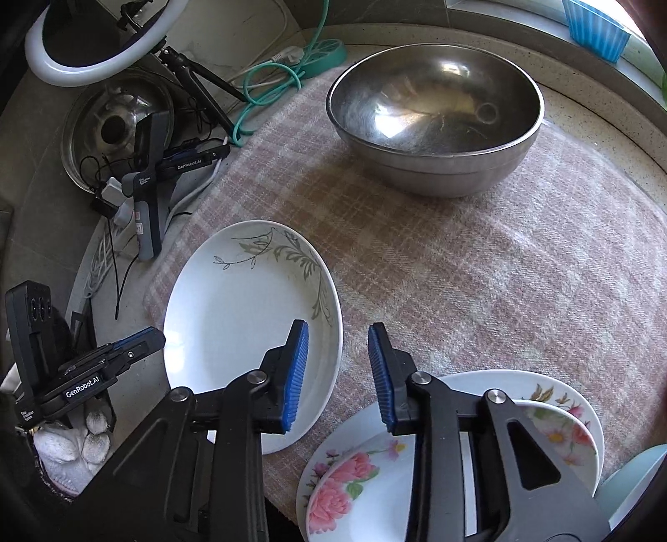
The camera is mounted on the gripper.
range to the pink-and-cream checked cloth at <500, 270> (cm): 14.0
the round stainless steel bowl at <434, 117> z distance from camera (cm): 16.4
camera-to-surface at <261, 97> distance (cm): 35.6
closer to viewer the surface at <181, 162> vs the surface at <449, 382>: surface at <449, 382>
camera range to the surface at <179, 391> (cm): 6.6
